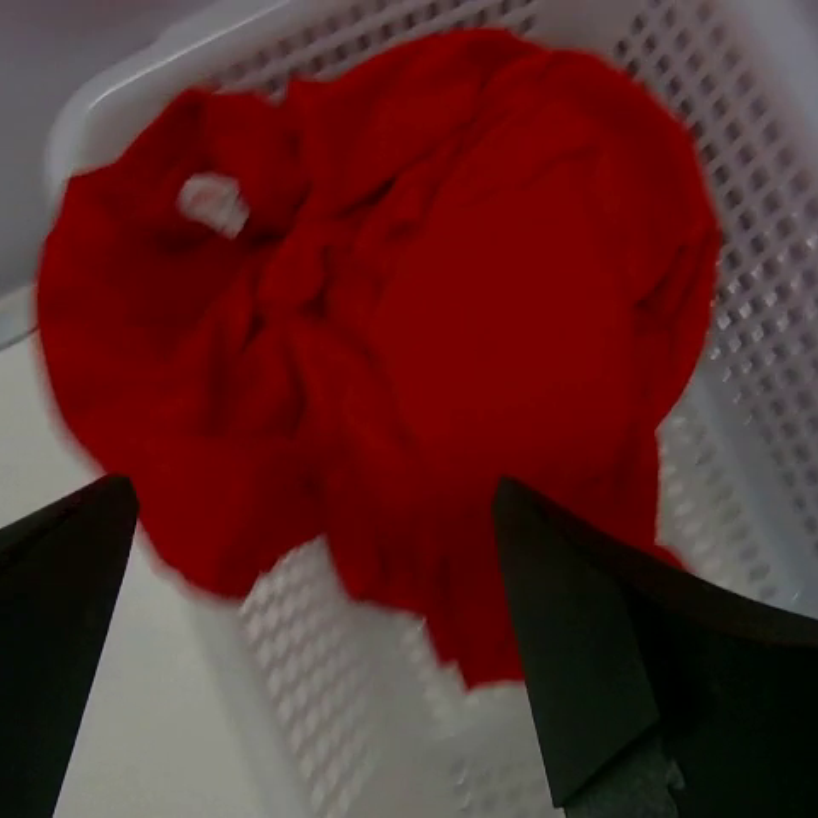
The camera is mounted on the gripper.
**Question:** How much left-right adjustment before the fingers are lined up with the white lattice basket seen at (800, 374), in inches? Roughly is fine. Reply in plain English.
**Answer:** Something like 7 inches to the right.

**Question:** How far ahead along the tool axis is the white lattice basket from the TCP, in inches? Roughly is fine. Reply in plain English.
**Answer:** 4 inches.

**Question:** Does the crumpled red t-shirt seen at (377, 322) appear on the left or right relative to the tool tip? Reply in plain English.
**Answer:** right

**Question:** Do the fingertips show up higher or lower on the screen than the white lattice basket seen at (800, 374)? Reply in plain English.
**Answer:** In the 2D image, the fingertips appear lower than the white lattice basket seen at (800, 374).

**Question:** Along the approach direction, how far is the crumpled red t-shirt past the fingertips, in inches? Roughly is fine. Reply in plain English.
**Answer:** Roughly 5 inches.

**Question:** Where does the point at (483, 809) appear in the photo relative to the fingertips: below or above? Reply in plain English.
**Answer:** In the photo, the point at (483, 809) is below the fingertips.

